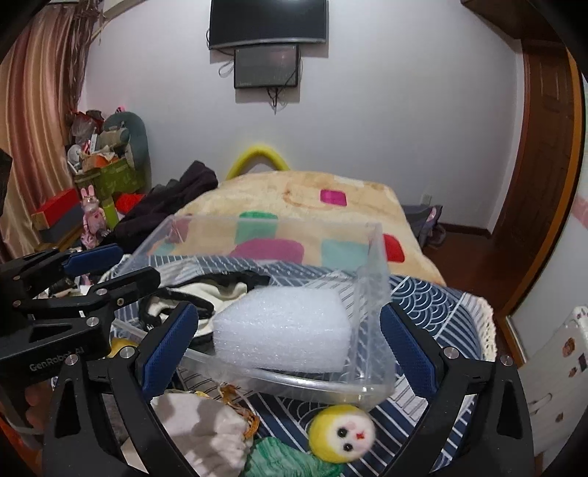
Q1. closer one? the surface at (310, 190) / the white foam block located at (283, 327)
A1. the white foam block located at (283, 327)

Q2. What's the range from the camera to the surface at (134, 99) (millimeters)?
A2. roughly 1165 mm

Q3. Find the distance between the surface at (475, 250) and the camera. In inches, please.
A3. roughly 55.6 in

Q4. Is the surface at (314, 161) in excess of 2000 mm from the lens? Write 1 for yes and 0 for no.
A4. 0

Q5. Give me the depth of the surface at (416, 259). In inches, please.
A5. roughly 19.1 in

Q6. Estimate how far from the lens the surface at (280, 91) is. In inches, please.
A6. roughly 46.2 in

